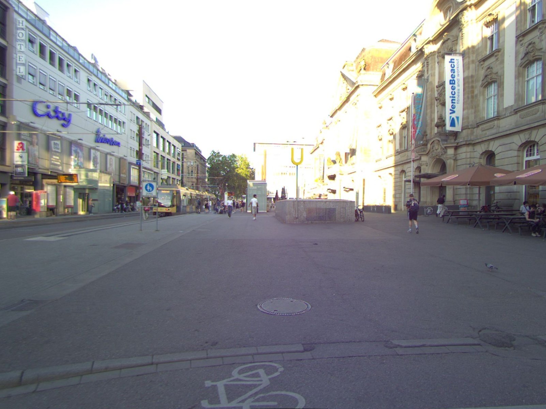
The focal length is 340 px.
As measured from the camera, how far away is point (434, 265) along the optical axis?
7619 mm

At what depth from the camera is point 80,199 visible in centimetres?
3579

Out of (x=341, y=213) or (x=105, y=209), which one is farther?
(x=105, y=209)

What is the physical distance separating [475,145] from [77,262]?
1087 inches

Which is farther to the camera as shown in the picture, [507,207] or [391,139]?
[391,139]

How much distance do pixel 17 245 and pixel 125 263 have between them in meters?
4.10

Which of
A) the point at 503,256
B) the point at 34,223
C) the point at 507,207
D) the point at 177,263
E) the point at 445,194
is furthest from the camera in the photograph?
the point at 445,194

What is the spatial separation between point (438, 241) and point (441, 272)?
515cm

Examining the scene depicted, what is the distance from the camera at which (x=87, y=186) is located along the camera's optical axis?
116ft

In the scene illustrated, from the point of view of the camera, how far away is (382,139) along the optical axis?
148 feet

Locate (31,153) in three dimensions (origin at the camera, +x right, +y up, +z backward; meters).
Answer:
(-24.13, 4.91, -35.23)

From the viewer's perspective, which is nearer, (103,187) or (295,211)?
(295,211)

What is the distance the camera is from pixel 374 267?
734 cm

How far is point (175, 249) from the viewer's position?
9482 mm

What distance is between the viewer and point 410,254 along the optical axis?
29.3ft

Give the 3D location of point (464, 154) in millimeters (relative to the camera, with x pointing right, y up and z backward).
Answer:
(15400, 3885, -26211)

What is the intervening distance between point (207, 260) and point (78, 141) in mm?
43821

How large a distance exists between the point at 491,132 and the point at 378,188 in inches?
942

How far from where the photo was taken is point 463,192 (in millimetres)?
26224

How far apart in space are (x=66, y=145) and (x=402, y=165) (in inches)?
1577

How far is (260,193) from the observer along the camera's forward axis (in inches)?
1917

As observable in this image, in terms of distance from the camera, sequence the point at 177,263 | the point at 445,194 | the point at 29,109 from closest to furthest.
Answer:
the point at 177,263, the point at 445,194, the point at 29,109

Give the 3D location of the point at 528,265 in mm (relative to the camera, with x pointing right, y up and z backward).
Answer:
(6155, -1412, -7737)
